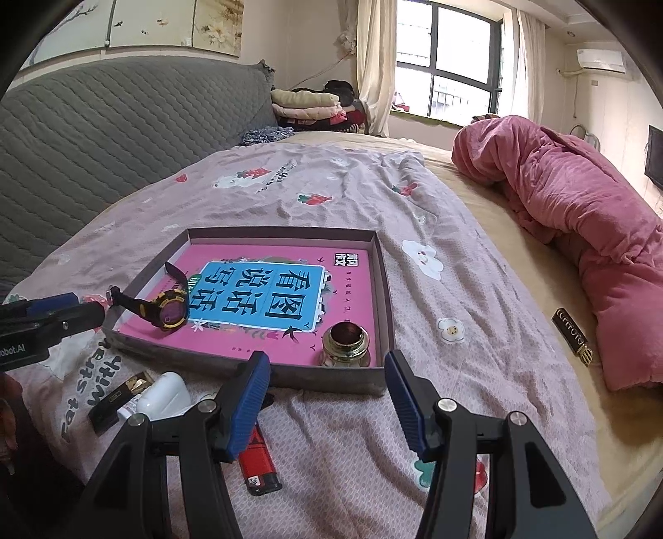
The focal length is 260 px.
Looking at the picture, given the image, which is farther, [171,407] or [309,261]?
[309,261]

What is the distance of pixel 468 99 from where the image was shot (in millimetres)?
2282

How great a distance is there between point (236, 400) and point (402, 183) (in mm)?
665

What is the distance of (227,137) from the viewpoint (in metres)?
1.08

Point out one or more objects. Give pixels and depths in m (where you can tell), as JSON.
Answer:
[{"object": "pink book", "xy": [348, 290], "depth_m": 0.290}, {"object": "red lighter", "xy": [259, 467], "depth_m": 0.143}, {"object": "pink quilt", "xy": [580, 207]}, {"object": "dark tag", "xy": [572, 336]}]

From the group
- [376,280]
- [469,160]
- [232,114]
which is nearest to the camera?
[376,280]

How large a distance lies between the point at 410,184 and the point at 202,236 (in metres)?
0.51

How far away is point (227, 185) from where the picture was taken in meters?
0.58

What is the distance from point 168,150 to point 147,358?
92.8 centimetres

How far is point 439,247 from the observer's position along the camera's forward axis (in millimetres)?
395

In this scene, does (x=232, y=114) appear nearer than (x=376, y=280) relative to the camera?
No

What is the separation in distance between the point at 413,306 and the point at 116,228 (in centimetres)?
61.7

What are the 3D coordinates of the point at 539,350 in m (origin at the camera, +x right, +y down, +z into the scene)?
(0.243, 0.069, 0.213)

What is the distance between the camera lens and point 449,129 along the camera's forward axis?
85.46 inches

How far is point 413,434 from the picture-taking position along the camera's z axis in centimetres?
7.1

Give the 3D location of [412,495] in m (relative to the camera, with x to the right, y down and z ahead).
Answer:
(0.059, 0.146, 0.130)

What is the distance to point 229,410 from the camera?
0.07 metres

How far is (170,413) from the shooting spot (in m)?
0.16
